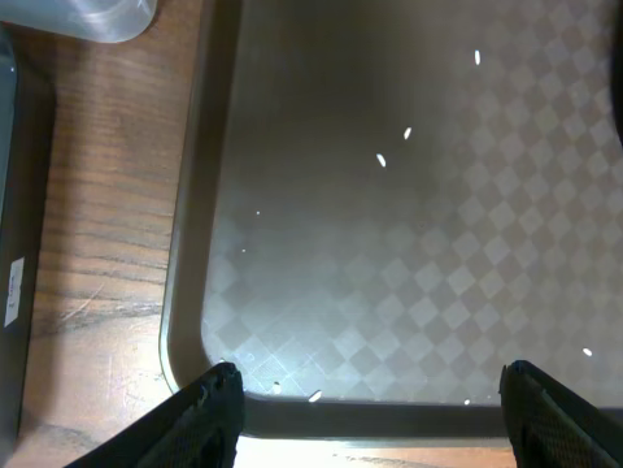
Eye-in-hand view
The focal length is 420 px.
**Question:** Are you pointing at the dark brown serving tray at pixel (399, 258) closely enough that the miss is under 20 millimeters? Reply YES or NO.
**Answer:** NO.

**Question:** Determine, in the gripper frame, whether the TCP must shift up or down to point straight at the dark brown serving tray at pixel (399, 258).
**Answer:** It's down in the gripper's frame.

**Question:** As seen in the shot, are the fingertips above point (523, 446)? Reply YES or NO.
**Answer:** YES.

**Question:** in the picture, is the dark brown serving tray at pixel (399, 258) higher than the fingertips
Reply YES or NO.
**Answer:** YES.

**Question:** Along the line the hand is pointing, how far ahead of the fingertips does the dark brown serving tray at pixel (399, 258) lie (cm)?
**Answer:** About 11 centimeters, forward only.

